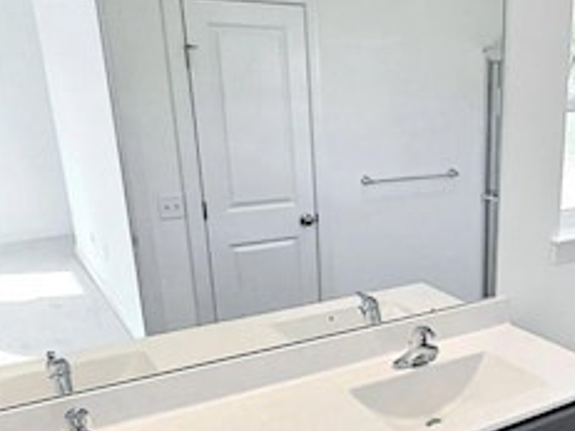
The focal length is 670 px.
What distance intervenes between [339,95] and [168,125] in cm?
44

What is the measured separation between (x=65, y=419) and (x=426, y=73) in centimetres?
129

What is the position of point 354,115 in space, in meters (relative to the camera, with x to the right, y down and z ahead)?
(0.20, -0.26, 1.89)

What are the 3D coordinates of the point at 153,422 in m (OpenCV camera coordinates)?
(-0.30, 0.50, 1.70)

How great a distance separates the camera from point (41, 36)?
1.64 meters

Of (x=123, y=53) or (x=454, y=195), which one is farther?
(x=454, y=195)

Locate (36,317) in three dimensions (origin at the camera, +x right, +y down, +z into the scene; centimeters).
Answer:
(-54, 24, 170)

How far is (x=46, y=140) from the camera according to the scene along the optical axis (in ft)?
5.42

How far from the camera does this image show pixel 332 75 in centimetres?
186

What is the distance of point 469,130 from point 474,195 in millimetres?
200

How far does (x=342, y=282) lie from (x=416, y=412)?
0.43 metres

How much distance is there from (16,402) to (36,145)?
566mm

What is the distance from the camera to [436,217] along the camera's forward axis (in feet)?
6.68

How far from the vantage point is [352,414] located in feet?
5.33

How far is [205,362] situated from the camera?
1.79m

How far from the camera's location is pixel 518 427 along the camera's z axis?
155cm

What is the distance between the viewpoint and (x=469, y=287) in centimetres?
210

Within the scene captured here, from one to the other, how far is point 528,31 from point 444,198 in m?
0.57

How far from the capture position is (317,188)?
1882 millimetres
